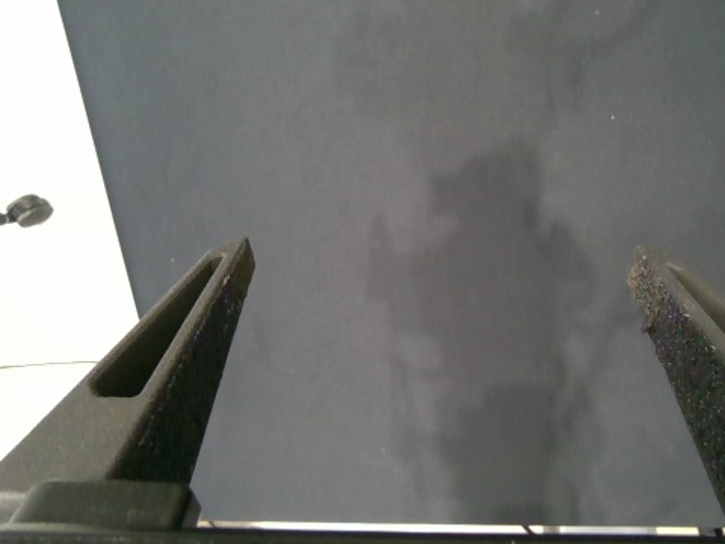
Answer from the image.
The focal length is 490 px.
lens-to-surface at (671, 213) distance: 25.4cm
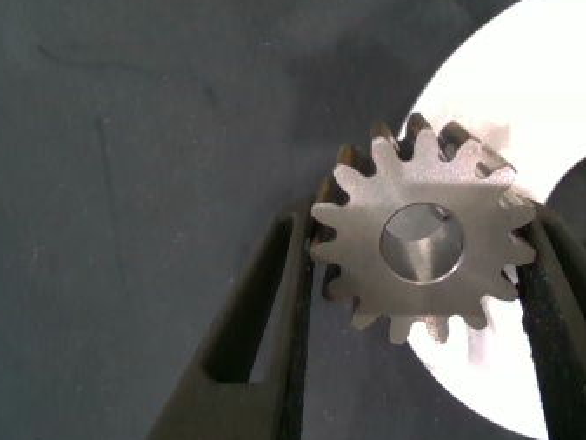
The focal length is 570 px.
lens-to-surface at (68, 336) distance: 18.3cm
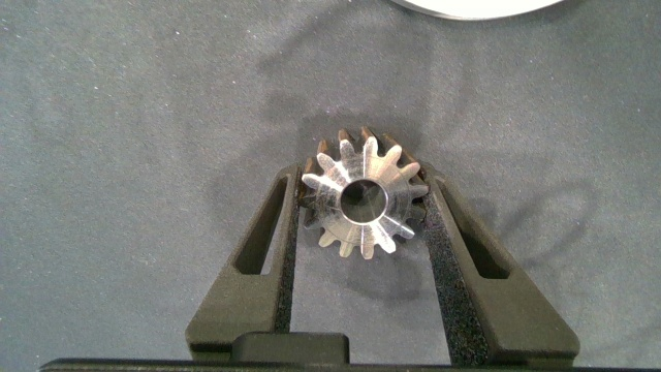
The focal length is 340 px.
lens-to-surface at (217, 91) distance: 12.0cm
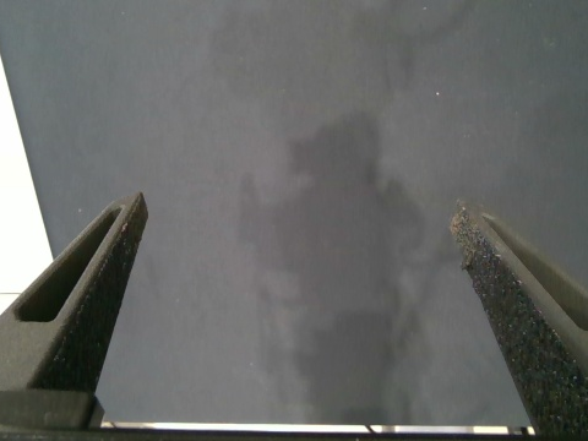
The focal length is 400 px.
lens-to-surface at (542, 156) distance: 27.1cm
